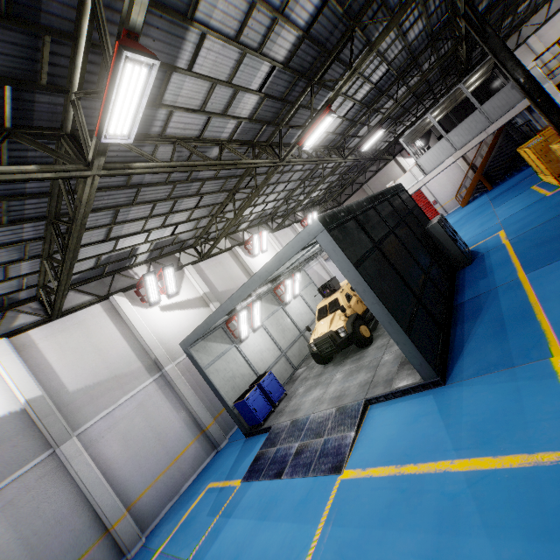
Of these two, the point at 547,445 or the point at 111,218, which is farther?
the point at 111,218

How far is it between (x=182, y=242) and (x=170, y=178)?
5999 millimetres

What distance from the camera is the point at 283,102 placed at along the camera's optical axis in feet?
33.1

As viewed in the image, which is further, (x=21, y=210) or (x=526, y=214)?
(x=526, y=214)

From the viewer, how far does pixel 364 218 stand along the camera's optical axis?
8.23 metres

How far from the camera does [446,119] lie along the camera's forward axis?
2619 cm

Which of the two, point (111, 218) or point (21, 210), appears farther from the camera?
point (111, 218)

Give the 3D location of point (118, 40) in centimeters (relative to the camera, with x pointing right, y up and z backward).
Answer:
(-226, 335, -392)

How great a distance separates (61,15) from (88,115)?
6.16 feet

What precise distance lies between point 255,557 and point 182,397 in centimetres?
753

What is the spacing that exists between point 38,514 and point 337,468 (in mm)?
8828

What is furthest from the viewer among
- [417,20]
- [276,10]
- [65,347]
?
[417,20]

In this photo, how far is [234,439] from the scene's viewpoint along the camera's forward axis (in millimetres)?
11641

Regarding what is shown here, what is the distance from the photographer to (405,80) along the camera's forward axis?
52.5ft

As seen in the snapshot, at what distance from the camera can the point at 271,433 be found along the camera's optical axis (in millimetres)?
9281

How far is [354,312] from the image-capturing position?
11.1m

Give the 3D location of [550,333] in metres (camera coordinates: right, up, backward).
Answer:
(5.10, -1.01, -5.27)

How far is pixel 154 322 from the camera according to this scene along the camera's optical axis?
12.9m

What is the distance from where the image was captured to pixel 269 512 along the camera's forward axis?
20.0 feet

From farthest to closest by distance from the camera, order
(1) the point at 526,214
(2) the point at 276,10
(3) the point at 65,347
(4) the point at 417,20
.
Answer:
(1) the point at 526,214, (4) the point at 417,20, (3) the point at 65,347, (2) the point at 276,10

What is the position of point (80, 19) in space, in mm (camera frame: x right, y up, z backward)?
(-3202, 4187, -4504)

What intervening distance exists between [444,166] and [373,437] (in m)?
18.0

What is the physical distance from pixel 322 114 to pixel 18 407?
1408 cm
